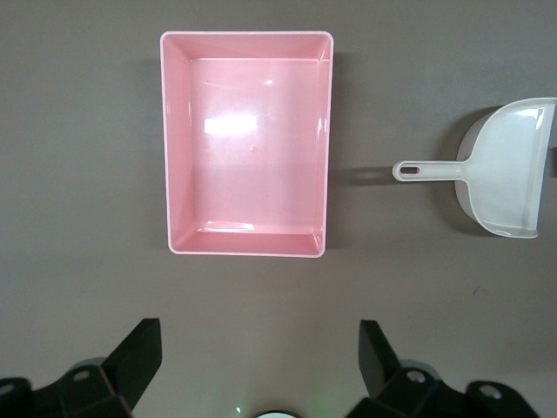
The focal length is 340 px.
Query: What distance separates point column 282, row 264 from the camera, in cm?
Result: 62.1
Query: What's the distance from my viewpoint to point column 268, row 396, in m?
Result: 0.667
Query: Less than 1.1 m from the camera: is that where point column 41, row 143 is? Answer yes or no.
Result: Yes.
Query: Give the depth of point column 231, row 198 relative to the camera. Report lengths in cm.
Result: 60.2
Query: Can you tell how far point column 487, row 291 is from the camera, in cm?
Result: 62.1
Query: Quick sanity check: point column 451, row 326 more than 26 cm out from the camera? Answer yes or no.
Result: Yes.
